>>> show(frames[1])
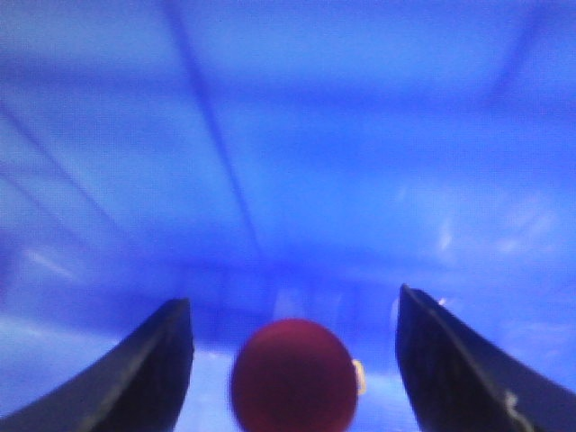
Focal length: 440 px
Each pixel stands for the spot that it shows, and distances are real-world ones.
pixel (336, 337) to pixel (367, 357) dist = 7.6 centimeters
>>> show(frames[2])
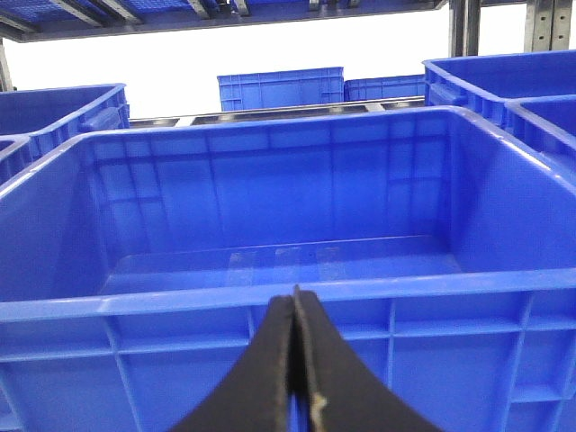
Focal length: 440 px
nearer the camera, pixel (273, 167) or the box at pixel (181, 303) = The box at pixel (181, 303)
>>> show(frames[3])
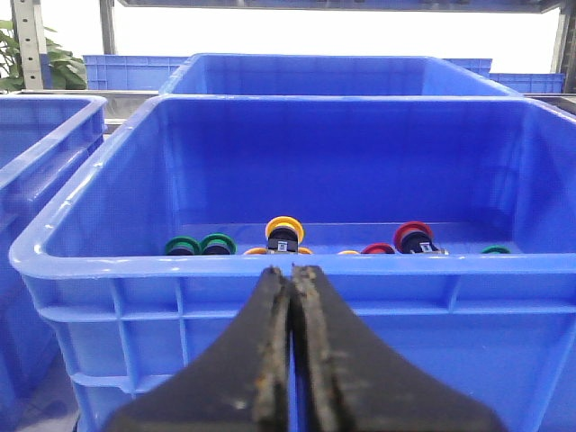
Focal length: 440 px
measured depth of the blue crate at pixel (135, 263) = 20.3 centimeters
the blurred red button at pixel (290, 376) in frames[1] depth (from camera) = 14.1 centimeters
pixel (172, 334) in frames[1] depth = 9.8 centimeters
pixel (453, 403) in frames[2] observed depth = 24.4 centimeters
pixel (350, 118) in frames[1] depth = 12.3 centimeters
